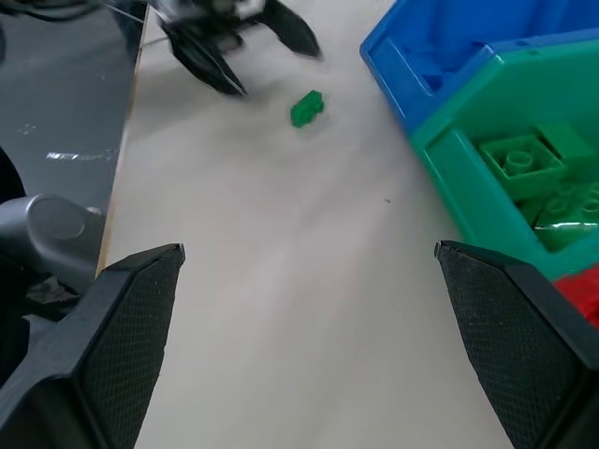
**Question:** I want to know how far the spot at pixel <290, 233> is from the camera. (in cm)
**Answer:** about 24 cm

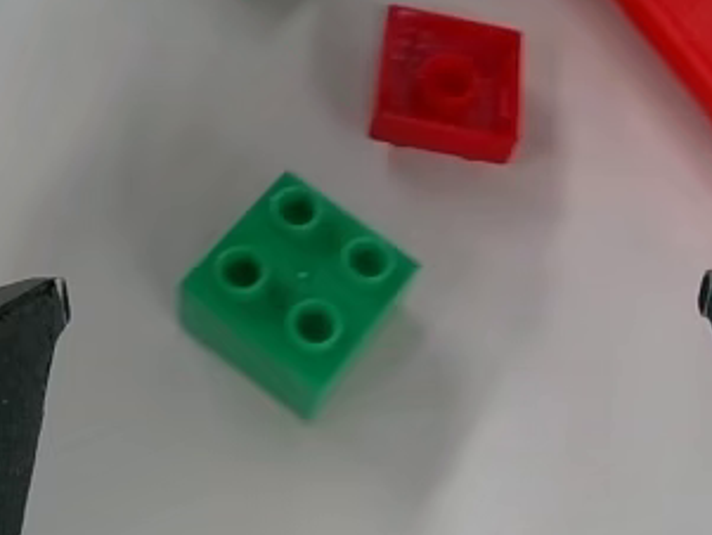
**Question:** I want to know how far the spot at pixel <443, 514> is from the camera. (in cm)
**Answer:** about 18 cm

